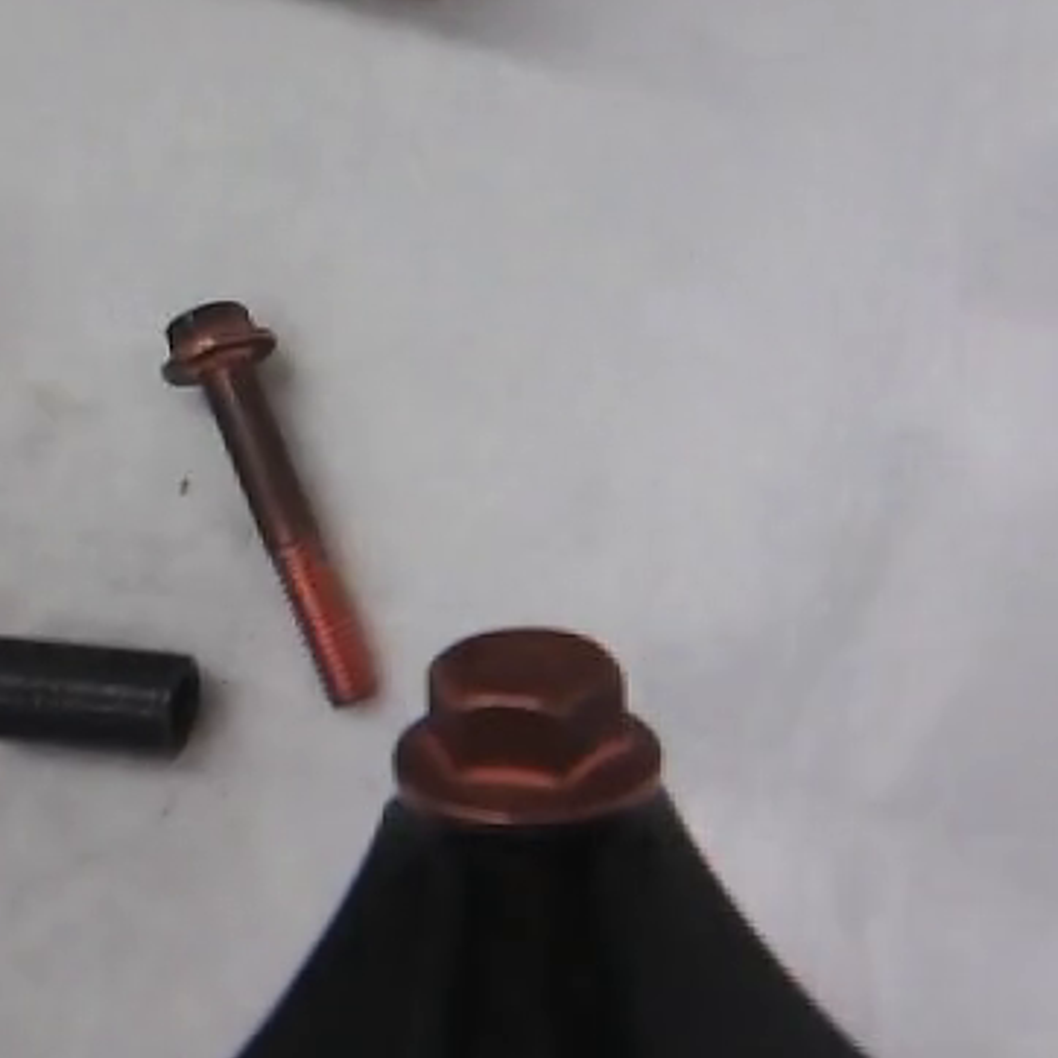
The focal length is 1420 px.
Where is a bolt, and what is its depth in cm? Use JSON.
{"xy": [527, 720], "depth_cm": 9.9}
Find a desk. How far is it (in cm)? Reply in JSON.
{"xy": [968, 404], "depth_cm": 24.6}
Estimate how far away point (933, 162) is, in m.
0.255
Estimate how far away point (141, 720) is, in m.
0.224
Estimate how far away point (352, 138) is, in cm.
26.1
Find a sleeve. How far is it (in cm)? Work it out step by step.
Location: (83, 697)
Endpoints: (78, 745), (88, 643)
Size in the image = √((88 − 78)² + (745 − 643)²) = 102 px
Actual size ≈ 1.6 cm
Distance = focal length × actual size ÷ size in the image = 1420 × 1.6 ÷ 102 = 22.3 cm
